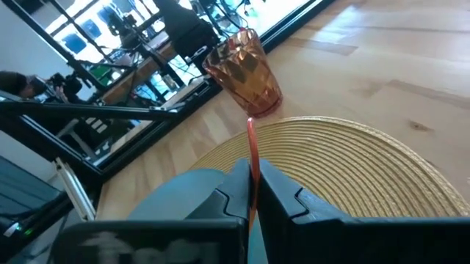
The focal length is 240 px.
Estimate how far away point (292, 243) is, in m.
0.062
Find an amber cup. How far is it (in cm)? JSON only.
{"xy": [236, 65], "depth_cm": 31.5}
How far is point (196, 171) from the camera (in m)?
0.247
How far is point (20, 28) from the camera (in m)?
2.811
